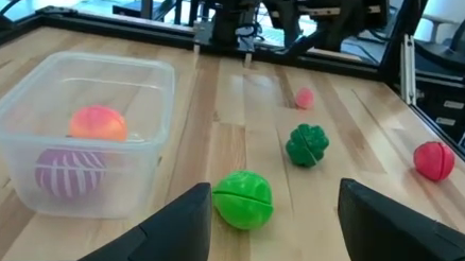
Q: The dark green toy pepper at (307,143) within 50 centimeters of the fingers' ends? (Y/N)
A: Y.
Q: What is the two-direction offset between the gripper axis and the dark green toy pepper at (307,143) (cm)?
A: Right: 6.3 centimeters, down: 8.5 centimeters.
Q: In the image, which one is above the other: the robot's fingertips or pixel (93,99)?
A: Pixel (93,99).
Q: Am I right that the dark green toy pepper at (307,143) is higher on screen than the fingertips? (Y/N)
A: Y.
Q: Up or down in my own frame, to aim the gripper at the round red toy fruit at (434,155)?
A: Down.
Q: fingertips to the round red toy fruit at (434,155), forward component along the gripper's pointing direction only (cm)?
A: 29.4 centimeters.
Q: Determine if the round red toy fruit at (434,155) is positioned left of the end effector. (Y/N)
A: N.
